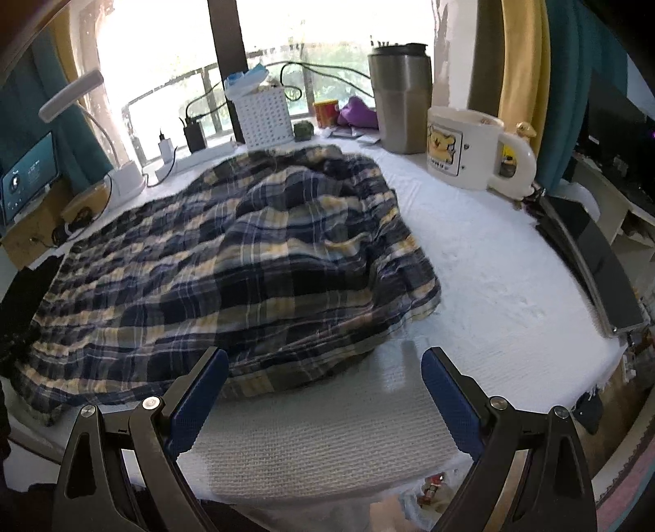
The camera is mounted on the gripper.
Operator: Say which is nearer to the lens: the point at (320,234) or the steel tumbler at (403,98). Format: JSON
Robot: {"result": "point at (320,234)"}
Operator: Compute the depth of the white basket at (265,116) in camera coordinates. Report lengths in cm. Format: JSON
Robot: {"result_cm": 38.1}
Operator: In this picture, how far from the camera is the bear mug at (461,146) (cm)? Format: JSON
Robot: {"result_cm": 20.7}
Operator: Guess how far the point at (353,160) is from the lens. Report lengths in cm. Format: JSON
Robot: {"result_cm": 18.4}
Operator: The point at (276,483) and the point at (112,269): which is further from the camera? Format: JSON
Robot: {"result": "point at (112,269)"}
